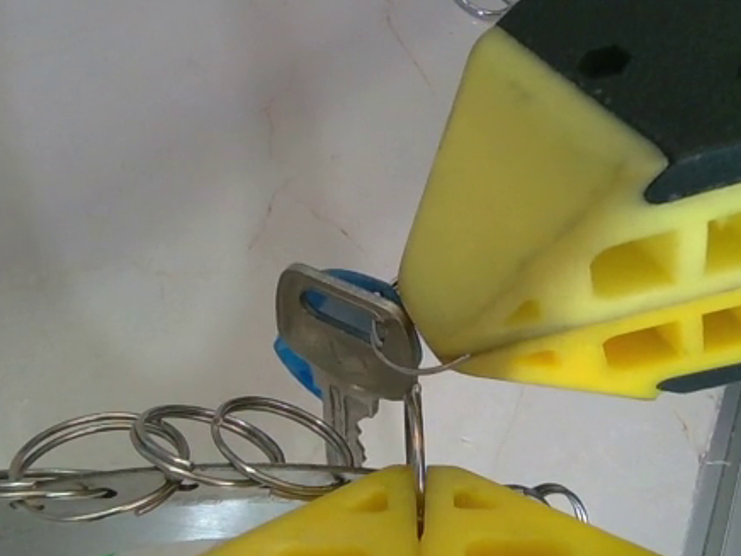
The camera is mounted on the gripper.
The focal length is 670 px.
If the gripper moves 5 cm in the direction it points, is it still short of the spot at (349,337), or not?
No.
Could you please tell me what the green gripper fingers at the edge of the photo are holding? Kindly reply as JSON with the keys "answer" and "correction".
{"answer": "They are holding metal rings.", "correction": "The gripper fingers are yellow, not green."}
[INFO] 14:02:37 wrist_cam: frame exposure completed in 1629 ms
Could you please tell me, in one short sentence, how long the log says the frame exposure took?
The log says the frame exposure took 1629 ms.
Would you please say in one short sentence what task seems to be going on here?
Yellow grippers seem to be handling a key and its metal rings, perhaps to put the key on a ring or take it off.
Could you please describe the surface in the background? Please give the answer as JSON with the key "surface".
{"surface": "a pale, smooth, marble-like surface with thin reddish-brown veins"}
